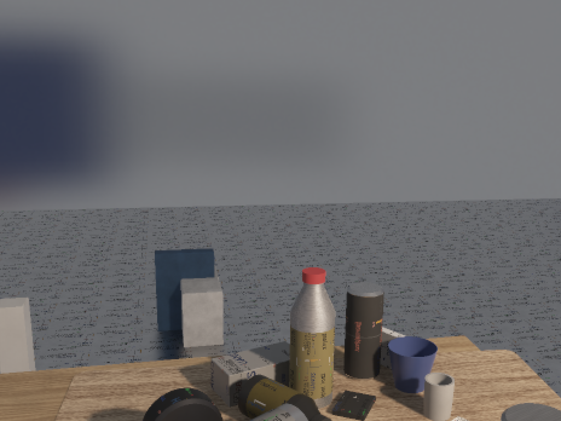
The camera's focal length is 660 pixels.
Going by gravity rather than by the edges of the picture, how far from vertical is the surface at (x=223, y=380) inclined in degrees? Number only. 1
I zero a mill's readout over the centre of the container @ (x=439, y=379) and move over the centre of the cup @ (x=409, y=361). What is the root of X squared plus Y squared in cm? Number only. 8.0
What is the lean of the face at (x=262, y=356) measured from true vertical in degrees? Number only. 90
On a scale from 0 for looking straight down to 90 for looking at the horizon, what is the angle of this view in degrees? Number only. 77
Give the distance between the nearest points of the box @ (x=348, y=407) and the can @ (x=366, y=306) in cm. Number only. 4.4
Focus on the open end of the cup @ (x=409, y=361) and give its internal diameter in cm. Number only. 6.7
